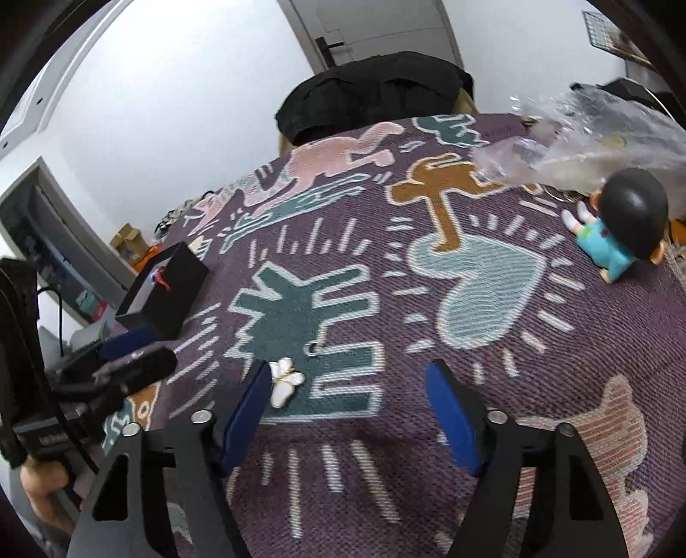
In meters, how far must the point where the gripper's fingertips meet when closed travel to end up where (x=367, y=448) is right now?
0.052

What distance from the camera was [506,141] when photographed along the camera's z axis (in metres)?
0.228

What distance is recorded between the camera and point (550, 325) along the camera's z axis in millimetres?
132

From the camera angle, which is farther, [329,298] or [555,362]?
[329,298]

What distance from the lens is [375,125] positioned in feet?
1.248

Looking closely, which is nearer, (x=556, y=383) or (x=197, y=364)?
(x=556, y=383)

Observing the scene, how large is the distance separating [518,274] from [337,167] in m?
0.325

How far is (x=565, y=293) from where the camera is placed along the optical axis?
0.459ft

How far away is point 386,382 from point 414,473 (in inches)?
2.34

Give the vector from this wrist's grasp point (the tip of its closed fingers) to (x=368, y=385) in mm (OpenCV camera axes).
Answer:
(12, 20, 29)

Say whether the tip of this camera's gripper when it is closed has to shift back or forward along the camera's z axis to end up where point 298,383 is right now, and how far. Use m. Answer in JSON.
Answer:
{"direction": "forward", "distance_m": 0.046}

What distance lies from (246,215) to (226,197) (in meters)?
0.131

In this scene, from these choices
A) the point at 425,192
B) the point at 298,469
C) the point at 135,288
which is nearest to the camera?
the point at 298,469

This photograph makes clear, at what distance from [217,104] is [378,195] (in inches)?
66.33

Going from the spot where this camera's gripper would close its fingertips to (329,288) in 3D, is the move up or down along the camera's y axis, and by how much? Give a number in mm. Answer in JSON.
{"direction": "up", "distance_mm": 42}

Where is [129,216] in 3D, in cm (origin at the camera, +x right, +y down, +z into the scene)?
(-203.3, -73.2, 175.9)

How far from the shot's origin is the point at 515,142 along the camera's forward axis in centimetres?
22.2

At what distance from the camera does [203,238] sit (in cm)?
42.1

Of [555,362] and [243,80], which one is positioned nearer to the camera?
[555,362]

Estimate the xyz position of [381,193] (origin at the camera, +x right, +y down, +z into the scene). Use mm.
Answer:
(40, -117, 287)

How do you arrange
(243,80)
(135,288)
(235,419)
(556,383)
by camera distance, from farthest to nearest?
(243,80) → (135,288) → (556,383) → (235,419)

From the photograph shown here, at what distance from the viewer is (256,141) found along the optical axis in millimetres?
1452

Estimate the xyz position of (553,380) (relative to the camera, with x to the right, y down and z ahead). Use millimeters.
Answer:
(117, 48, 111)

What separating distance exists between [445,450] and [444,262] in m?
0.137

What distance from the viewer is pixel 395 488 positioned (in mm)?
113

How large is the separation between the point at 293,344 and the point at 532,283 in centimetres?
18.7

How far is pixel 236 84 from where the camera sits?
113.1cm
